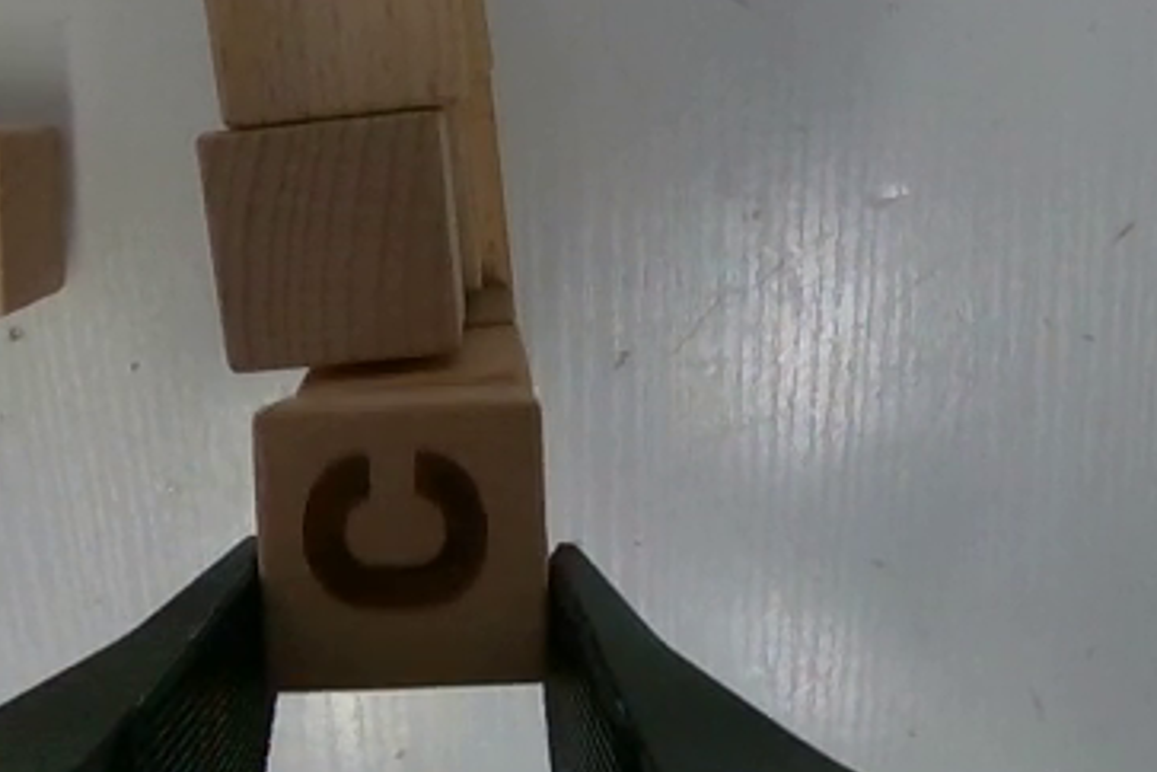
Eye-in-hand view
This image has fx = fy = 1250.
Measure the width of the plain light-tan wooden cube at x=329, y=218 from the image. 2.9 cm
Depth of the plain light-tan wooden cube at x=329, y=218 from the viewer? 15.1 cm
